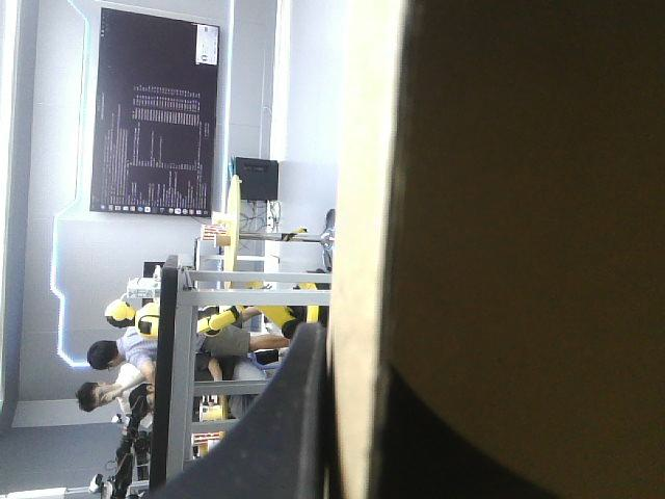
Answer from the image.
Can you tell how far the surface at (61, 269) is from the camera?
~5.27 m

Please verify whether the lens is less than 4 m from the surface at (243, 86). Write 1 for yes and 0 for no.
0

The surface at (175, 162) — depth?
~5.49 m

Say the depth of the surface at (19, 238).
~5.02 m

camera to the surface at (147, 305) longer than camera to the surface at (161, 250)? Write 1 for yes and 0 for no.
0

So how far away from us is the surface at (250, 134) in this picture?
~5.71 m

